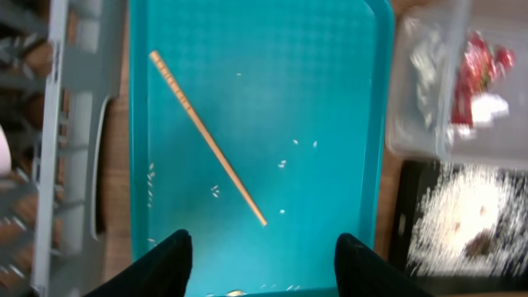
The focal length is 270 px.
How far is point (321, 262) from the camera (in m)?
0.364
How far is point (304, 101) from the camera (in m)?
0.331
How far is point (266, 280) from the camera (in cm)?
35.3
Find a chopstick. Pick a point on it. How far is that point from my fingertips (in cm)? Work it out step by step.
Where the fingertips would meet: pixel (262, 243), depth: about 9.5 cm
Chopstick: pixel (154, 56), depth: about 29.1 cm
Forward = object depth - fingertip depth = 29.1 - 9.5 = 19.6 cm
Right of the fingertips: about -12.0 cm
Down from the fingertips: about -13.5 cm
Distance = sqrt(forward^2 + right^2 + down^2) = sqrt(19.6^2 + (-12.0)^2 + (-13.5)^2) = 26.7 cm
